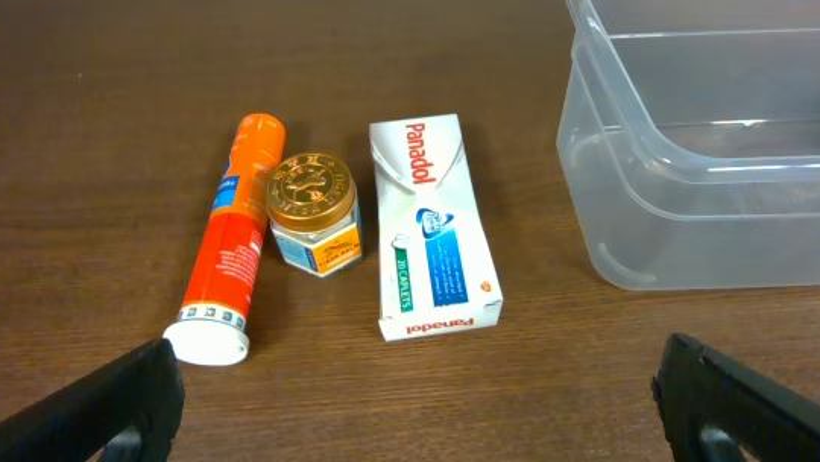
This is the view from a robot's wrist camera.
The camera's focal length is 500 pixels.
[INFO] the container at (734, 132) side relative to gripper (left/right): right
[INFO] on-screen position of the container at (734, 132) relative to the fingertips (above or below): above
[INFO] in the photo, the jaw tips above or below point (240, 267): below
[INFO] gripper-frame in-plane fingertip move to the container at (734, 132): right by 19.6 centimeters; down by 3.2 centimeters
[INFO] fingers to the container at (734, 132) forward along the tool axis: 22.4 centimeters
